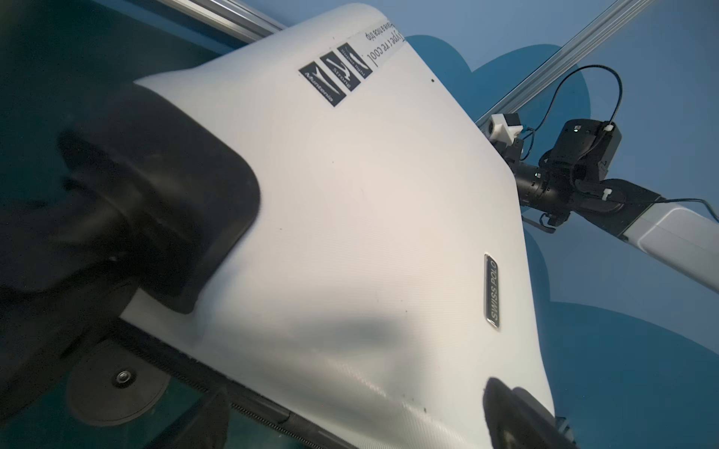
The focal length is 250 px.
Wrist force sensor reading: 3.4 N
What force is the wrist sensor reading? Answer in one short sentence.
The wrist force sensor reads 3.4 N.

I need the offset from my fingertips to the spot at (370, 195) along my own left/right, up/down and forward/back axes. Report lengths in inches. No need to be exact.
0 inches to the right / 2 inches up / 3 inches forward

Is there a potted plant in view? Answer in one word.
No

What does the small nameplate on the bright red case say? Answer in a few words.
The case is white; it says SWISS POLO.

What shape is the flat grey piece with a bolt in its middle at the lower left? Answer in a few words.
Round, like a disc.

